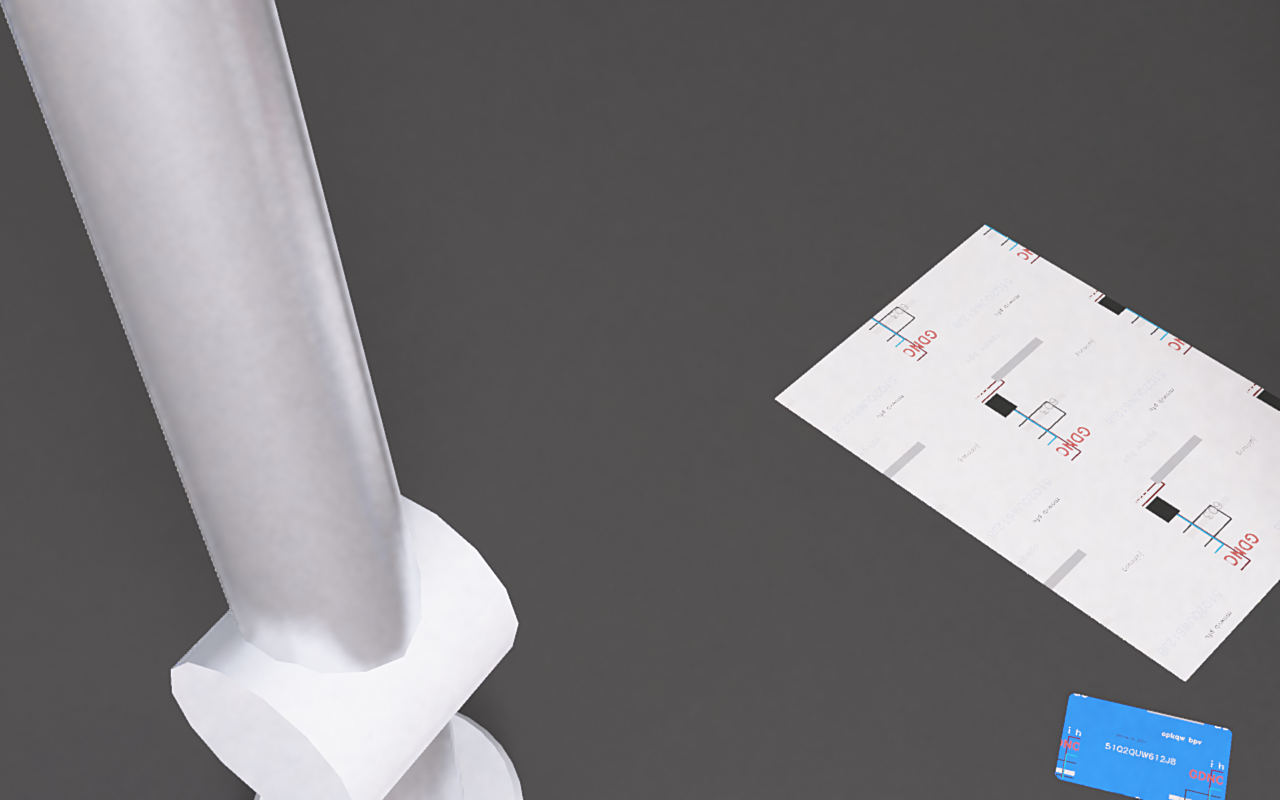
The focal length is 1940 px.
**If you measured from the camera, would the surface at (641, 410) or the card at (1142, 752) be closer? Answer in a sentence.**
In the depth comparison of the surface at (641, 410) and the card at (1142, 752), the closer one is the card at (1142, 752).

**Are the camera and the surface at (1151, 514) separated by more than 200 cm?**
No.

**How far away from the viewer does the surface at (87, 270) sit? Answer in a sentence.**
From the lens, the surface at (87, 270) is about 128.0 cm away.

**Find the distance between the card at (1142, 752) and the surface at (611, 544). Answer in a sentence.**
The real-world distance between the card at (1142, 752) and the surface at (611, 544) is approximately 31.5 cm.

